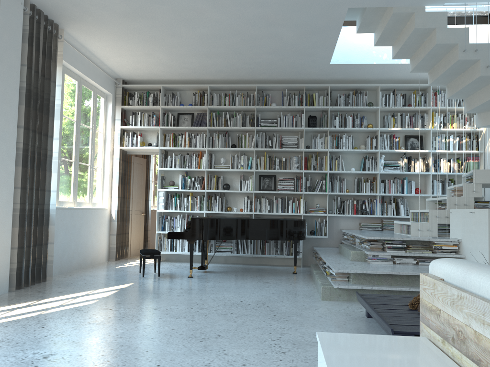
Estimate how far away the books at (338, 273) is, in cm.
476.1
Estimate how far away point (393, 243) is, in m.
5.210
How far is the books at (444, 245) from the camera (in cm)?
515.3
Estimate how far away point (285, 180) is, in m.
7.424
